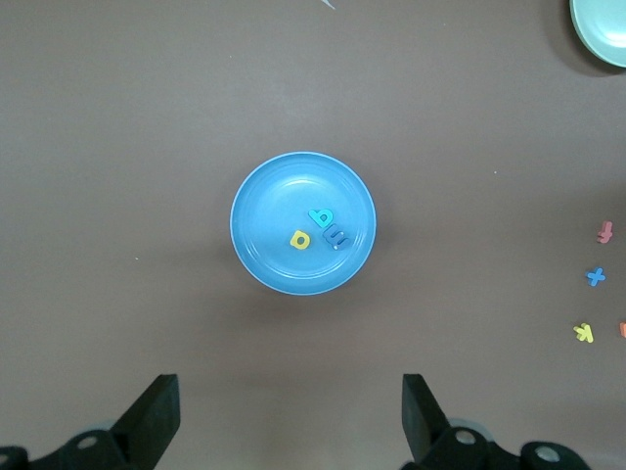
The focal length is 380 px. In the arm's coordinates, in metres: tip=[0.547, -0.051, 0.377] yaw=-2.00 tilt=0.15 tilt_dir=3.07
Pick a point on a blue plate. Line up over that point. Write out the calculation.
Blue plate: at (303, 214)
Spot straight below the gripper: (294, 222)
Offset right in the picture ≈ 0.014 m
Offset up in the picture ≈ 0.011 m
Picture right, in the arm's axes = (cos(yaw), sin(yaw)) = (cos(-2.00), sin(-2.00)) = (-0.416, -0.909)
Picture up, in the arm's axes = (-sin(yaw), cos(yaw)) = (0.909, -0.416)
Move = offset right × picture right + offset up × picture up = 0.014 × (-0.416, -0.909) + 0.011 × (0.909, -0.416) = (0.004, -0.017) m
Target = tip + move = (0.547, -0.051) + (0.004, -0.017) = (0.551, -0.068) m
Length of the move = √(0.004² + (-0.017)²) = 0.017 m
Lined up before moving (within 0.02 m)? 0.017 < 0.02, so yes
